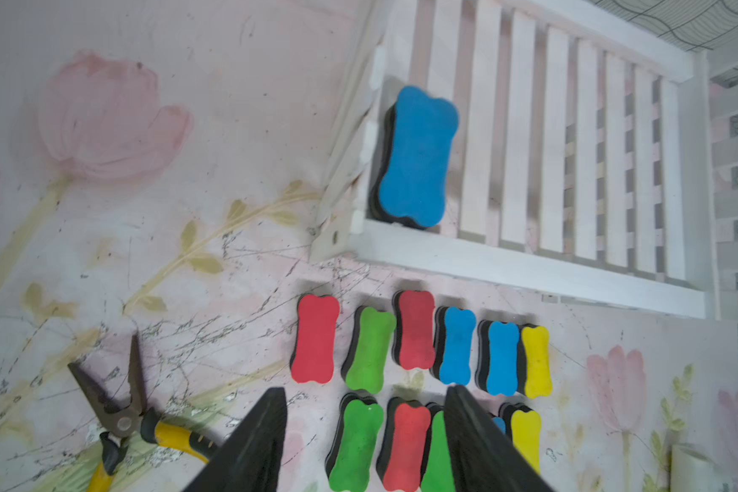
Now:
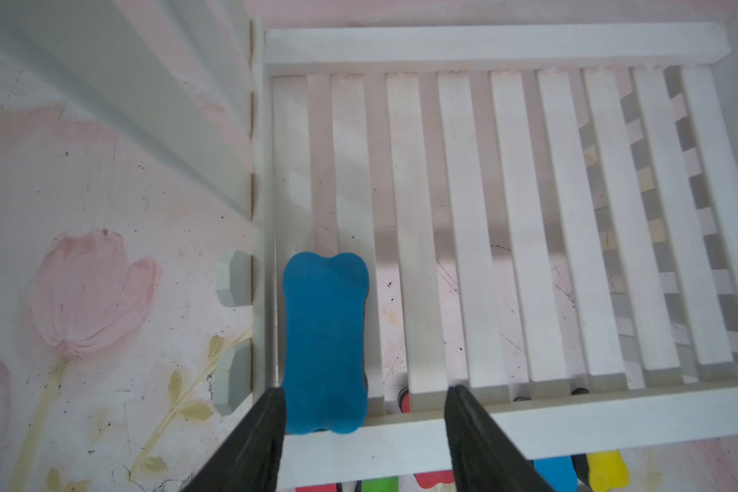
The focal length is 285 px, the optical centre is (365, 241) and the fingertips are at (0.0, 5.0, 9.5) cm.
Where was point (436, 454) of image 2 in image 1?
[472, 267]
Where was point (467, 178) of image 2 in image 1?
[522, 93]
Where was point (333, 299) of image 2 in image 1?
[432, 127]
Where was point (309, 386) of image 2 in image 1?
[406, 184]
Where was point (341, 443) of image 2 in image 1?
[415, 240]
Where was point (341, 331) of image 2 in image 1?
[434, 152]
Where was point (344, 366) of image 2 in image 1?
[432, 178]
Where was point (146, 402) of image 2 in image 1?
[154, 243]
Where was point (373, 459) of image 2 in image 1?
[435, 257]
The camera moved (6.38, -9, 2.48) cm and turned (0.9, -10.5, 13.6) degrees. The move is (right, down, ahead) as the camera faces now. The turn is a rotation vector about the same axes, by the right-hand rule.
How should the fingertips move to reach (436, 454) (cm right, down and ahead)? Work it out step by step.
Same point in image 1: (472, 267)
Lens distortion: small
Without the rotation = (472, 267) rotated by (-0.9, 10.5, -13.6) degrees = (541, 239)
Parallax in y = 239 − 454 = -215 px
Pixels from centre = 239 − 241 = -2 px
Depth = (focal length × move down − pixels from centre × move ahead) ÷ parallax = (285 × (-9) − (-2) × 2.48) ÷ (-215) = (-2565 − (-4.96)) ÷ (-215) = -2560.04 ÷ (-215) = 11.9 cm
Right of the camera ≈ 2.9 cm
Down from the camera ≈ 8.3 cm
Offset = (right, down, depth) − fingertips = (2.9, 8.3, 11.9) − (0.0, 5.0, 9.5) = (2.9, 3.3, 2.4) cm
Between the fingers? no
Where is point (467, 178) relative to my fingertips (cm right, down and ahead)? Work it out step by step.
Same point in image 1: (522, 93)
Lens distortion: small
Without the rotation = (522, 93) rotated by (-0.9, 10.5, -13.6) degrees = (550, 39)
Parallax in y = 39 − 178 = -139 px
Pixels from centre = 39 − 241 = -202 px
Depth = (focal length × move down − pixels from centre × move ahead) ÷ parallax = (285 × (-9) − (-202) × 2.48) ÷ (-139) = (-2565 − (-500.96)) ÷ (-139) = -2064.04 ÷ (-139) = 14.8 cm
Right of the camera ≈ 5.3 cm
Down from the camera ≈ -3.1 cm
Offset = (right, down, depth) − fingertips = (5.3, -3.1, 14.8) − (0.0, 5.0, 9.5) = (5.3, -8.1, 5.3) cm
Between the fingers? no
